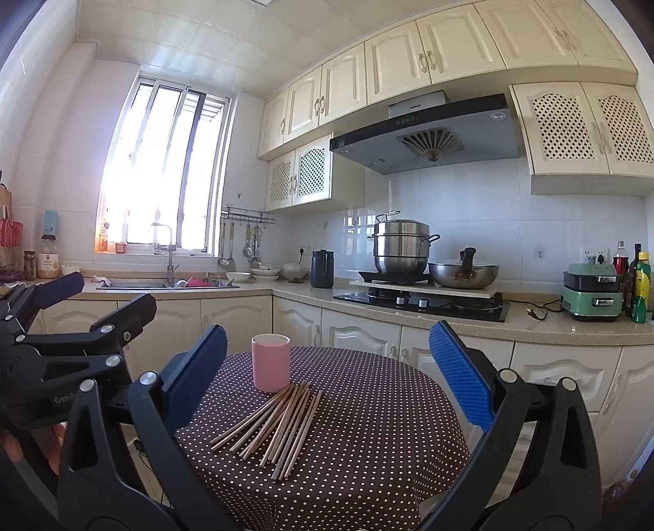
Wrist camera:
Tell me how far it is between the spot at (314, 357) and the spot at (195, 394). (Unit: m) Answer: 0.61
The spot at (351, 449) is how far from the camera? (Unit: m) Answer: 0.28
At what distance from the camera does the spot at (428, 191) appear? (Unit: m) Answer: 1.32
